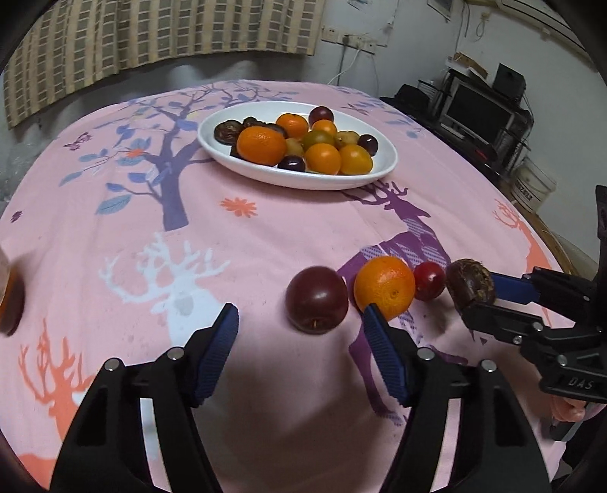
Q: What's the camera's distance to the dark red plum located at 317,300? Give it in millimeters. No need to be exact. Use a full sentence.
A: The dark red plum located at 317,300 sits 122 mm from the camera.
Q: What's the camera's distance to the white oval dish located at 266,175? Give it in millimeters. No need to be exact. Use a full sentence.
A: The white oval dish located at 266,175 sits 192 mm from the camera.
Q: What's the camera's distance to the small red tomato located at 429,281? Give it in millimeters. No need to be exact. Use a full sentence.
A: The small red tomato located at 429,281 sits 155 mm from the camera.
Q: What's the camera's distance to the mangosteen located at 470,283? Give it in millimeters. No need to be exact. Use a full sentence.
A: The mangosteen located at 470,283 sits 112 mm from the camera.
Q: What's the minimum gripper opening that fits around the dark red plum located at 317,300? Give it in millimeters. No need to be exact. Use a full sentence.
A: The physical width of the dark red plum located at 317,300 comes out to 37 mm.
